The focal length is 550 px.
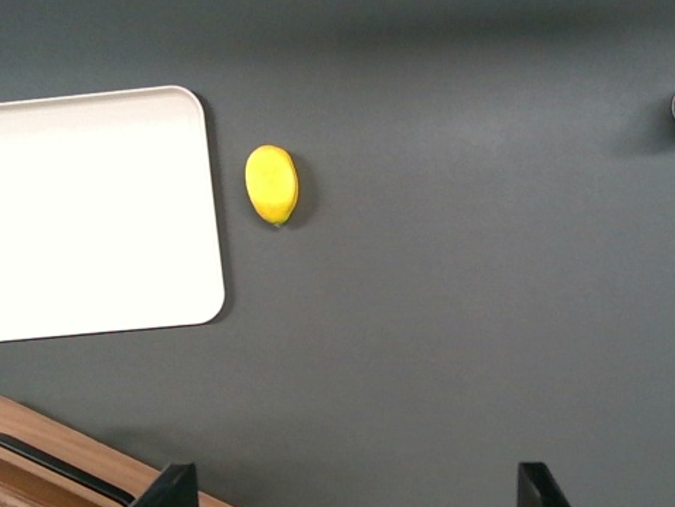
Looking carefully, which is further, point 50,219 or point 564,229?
point 50,219

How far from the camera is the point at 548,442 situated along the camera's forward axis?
0.61 metres

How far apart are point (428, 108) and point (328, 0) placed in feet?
0.53

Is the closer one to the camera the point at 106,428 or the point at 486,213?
the point at 486,213

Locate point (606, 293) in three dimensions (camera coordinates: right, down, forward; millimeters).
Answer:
(311, 45, 602)

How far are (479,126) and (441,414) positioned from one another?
33.6 cm

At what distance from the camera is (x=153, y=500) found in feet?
0.40

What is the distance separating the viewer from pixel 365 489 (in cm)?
63.7

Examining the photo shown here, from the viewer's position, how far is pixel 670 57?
58.7 centimetres

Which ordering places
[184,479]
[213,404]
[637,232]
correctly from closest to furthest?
[184,479], [637,232], [213,404]

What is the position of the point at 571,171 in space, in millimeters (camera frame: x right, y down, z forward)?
(265, -93, 602)

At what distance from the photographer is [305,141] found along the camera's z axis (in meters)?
0.63

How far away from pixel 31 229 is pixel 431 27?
1.681 feet

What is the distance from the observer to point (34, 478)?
55.1 cm

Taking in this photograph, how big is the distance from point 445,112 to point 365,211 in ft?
0.47

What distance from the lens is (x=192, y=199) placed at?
0.64 m

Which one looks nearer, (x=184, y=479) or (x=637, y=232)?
(x=184, y=479)

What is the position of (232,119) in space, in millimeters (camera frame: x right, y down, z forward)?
(-117, -151, 637)

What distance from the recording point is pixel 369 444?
0.64 metres

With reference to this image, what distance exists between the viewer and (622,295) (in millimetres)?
600

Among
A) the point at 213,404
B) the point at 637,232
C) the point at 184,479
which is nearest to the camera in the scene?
the point at 184,479

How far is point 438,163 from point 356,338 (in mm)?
222

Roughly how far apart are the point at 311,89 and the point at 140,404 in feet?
1.38
